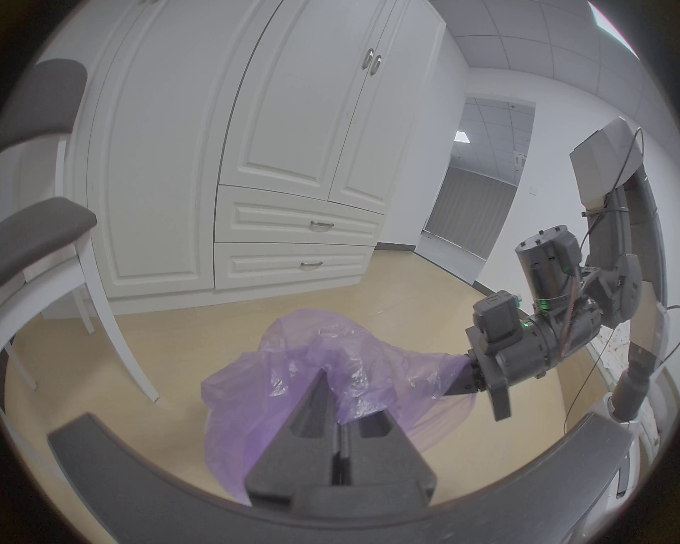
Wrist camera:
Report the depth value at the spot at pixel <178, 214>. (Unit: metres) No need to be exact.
~0.4 metres.
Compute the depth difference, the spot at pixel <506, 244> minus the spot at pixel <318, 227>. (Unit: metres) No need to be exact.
~0.9 metres.
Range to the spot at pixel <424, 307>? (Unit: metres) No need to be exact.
~1.1 metres.
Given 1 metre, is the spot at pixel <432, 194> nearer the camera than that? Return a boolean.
False
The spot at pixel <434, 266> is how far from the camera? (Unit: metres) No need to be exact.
~2.2 metres.
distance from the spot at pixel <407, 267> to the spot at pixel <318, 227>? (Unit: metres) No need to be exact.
~1.3 metres.
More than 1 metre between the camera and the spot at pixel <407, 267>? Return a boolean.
True
